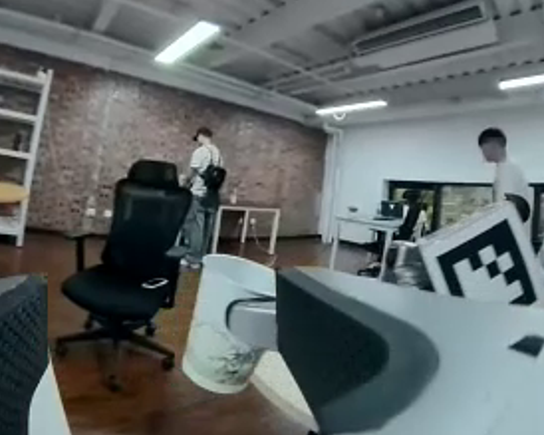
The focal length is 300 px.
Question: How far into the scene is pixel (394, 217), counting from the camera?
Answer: about 4619 mm

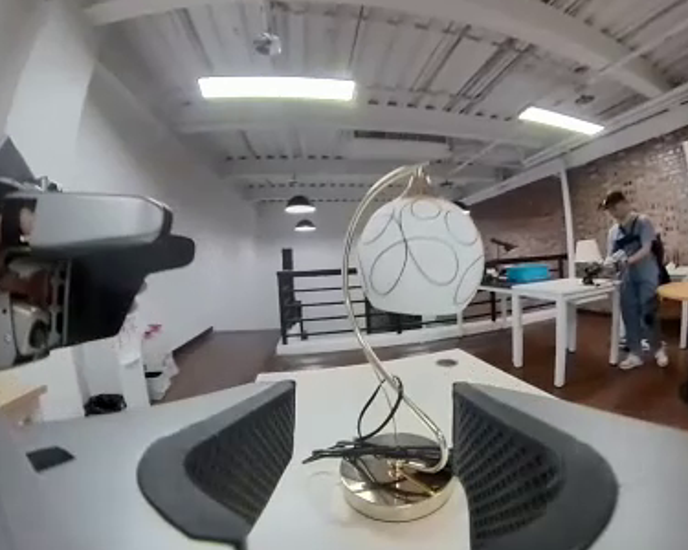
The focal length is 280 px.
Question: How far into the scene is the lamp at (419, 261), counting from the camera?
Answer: about 218 mm

